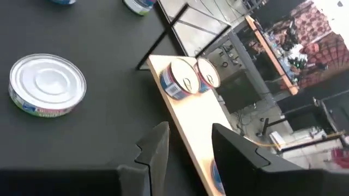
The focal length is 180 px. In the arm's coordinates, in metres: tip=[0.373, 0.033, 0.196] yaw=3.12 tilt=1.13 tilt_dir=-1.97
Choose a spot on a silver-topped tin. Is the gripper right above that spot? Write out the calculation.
Silver-topped tin: at (48, 83)
Where the gripper would land: (89, 182)
Error right in the picture ≈ -0.093 m
Error up in the picture ≈ 0.101 m
Picture right, in the arm's axes = (cos(yaw), sin(yaw)) = (cos(3.12), sin(3.12)) = (-1.000, 0.022)
Picture up, in the arm's axes = (-sin(yaw), cos(yaw)) = (-0.022, -1.000)
Move = error right * picture right + error up * picture up = -0.093 * (-1.000, 0.022) + 0.101 * (-0.022, -1.000) = (0.091, -0.103) m
New position = tip + move = (0.373, 0.033) + (0.091, -0.103) = (0.464, -0.070) m
Length of the move = sqrt(0.091^2 + (-0.103)^2) = 0.137 m
Lined up (within 0.02 m)? 0.137 >= 0.02, so no
